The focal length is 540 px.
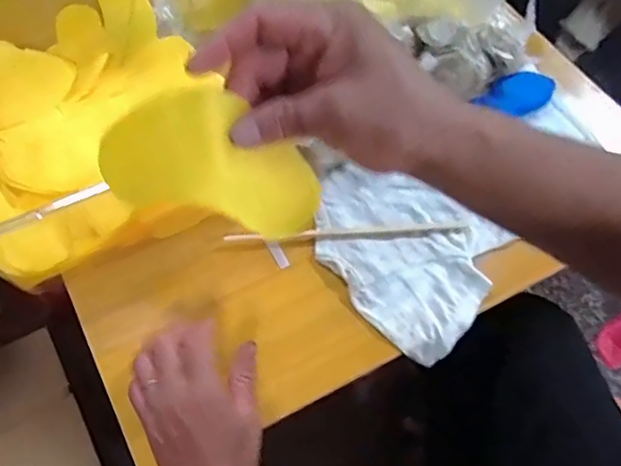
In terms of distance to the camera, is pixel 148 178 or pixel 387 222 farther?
pixel 387 222

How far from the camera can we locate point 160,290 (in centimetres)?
47.5

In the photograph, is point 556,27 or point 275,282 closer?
point 275,282

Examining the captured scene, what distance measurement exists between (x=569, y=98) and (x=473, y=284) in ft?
1.00

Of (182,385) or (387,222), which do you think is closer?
(182,385)

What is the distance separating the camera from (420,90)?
26.1cm

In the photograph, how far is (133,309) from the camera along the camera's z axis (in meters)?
0.46

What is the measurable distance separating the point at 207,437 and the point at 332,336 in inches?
6.05

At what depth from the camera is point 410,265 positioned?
1.670ft

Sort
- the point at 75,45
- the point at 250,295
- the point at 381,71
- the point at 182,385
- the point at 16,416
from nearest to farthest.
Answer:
the point at 381,71, the point at 182,385, the point at 250,295, the point at 75,45, the point at 16,416

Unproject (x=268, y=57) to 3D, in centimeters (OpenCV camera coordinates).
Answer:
(-2.1, -8.7, 27.0)

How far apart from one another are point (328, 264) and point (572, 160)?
23.9 cm

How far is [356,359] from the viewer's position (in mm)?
475

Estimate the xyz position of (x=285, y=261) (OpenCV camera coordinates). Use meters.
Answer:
(-0.024, 0.026, 0.497)

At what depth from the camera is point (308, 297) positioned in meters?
0.48

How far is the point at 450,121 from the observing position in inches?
10.56

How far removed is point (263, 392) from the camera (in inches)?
18.04

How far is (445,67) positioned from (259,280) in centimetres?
29.1

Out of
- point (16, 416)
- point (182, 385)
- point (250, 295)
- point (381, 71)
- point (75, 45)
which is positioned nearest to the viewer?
point (381, 71)

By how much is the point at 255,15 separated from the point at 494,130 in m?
0.13

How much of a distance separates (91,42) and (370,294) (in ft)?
1.27

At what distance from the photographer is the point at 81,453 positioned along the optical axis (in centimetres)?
68.4

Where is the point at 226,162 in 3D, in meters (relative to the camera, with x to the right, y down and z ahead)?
(-0.043, -0.035, 0.272)
